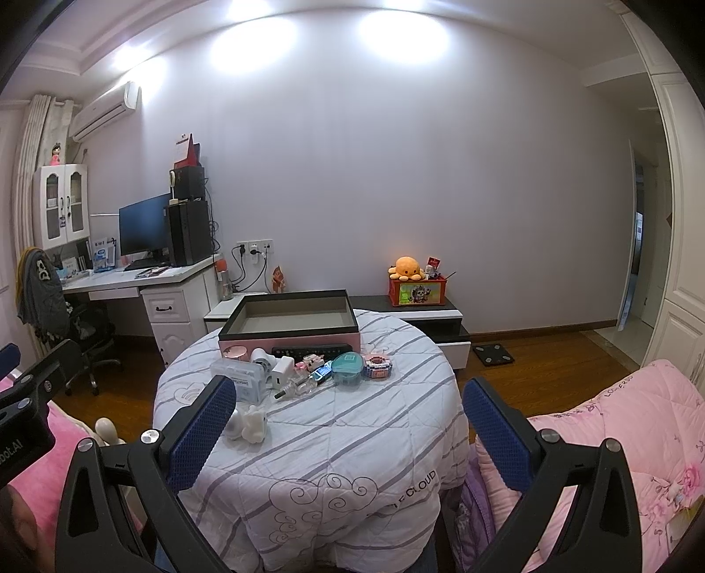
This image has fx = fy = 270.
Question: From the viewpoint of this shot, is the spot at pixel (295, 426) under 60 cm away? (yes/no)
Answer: Yes.

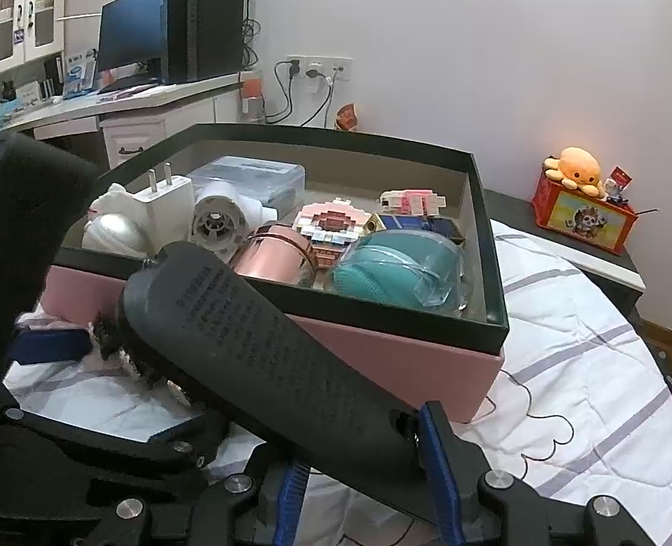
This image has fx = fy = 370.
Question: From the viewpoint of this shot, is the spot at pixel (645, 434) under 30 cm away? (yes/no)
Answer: Yes.

